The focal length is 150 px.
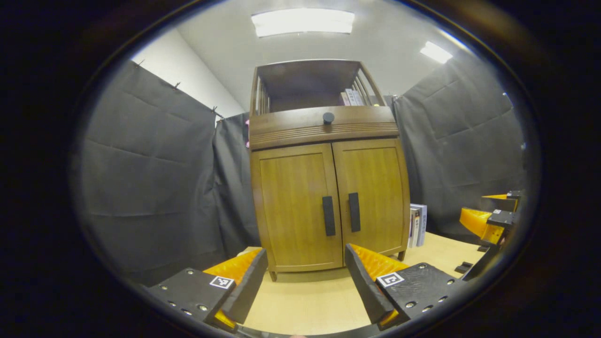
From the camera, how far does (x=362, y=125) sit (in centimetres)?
52.0

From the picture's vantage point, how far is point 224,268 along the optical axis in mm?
95

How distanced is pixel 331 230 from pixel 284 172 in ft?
0.873

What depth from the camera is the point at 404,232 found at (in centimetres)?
45.8

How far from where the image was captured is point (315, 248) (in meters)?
0.465

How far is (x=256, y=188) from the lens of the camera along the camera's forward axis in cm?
47.9

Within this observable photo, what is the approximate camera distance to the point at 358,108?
1.737ft

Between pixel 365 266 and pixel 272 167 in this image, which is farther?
pixel 272 167

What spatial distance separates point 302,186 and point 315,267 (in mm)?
358

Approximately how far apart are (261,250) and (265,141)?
0.419 metres

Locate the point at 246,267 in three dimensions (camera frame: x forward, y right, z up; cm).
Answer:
(10.7, -5.1, -10.2)

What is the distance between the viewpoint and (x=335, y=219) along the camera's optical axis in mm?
471

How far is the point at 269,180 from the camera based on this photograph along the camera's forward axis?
1.590 feet

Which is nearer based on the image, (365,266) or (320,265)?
(365,266)

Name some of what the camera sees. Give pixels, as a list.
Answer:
- tabletop [305,305]

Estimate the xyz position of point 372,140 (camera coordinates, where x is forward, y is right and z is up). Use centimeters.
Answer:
(50.4, 26.5, 13.3)

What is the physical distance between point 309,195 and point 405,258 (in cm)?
58.5
